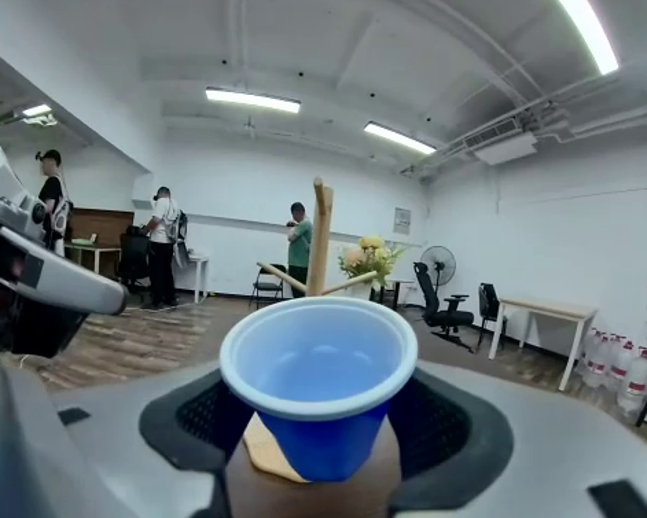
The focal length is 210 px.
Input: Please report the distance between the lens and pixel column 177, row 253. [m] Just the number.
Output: 2.88
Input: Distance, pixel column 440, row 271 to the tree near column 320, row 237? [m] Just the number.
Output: 4.05
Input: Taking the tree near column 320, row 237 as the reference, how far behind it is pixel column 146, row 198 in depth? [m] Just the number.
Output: 2.54
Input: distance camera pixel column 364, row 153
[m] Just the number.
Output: 3.52
